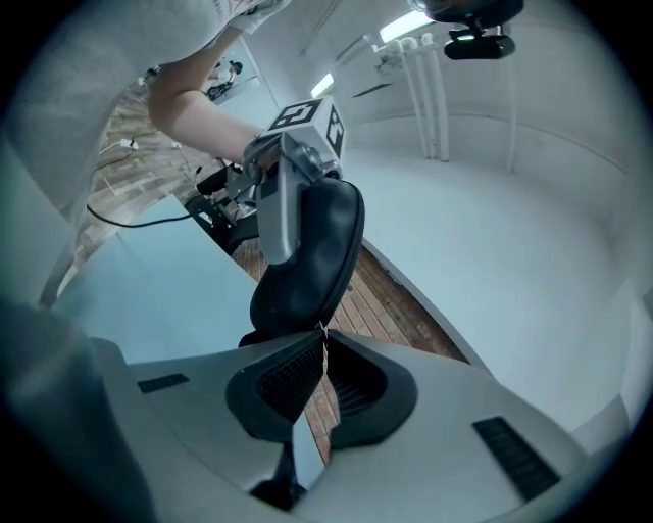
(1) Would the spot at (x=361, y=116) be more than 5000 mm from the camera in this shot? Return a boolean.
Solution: false
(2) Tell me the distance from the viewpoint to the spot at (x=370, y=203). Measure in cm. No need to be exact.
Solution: around 124 cm
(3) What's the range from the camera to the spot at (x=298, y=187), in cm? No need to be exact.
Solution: around 13 cm
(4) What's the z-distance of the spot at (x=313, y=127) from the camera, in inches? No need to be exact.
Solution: around 4 in
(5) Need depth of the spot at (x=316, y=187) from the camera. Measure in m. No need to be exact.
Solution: around 0.13 m
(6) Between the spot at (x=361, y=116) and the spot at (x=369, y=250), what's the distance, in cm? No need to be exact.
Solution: around 321 cm
